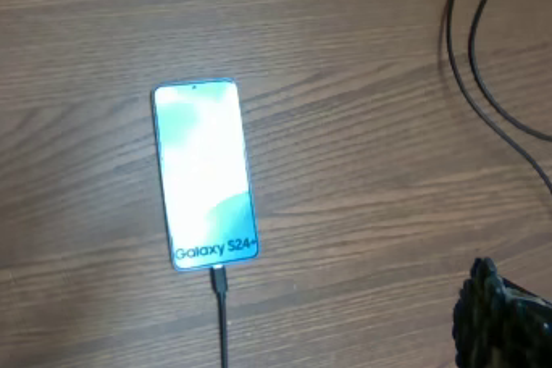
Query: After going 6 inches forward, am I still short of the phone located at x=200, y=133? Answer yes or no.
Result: yes
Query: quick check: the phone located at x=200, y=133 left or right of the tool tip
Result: left
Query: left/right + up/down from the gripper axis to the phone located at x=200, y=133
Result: 0.6 inches to the left, 5.8 inches down
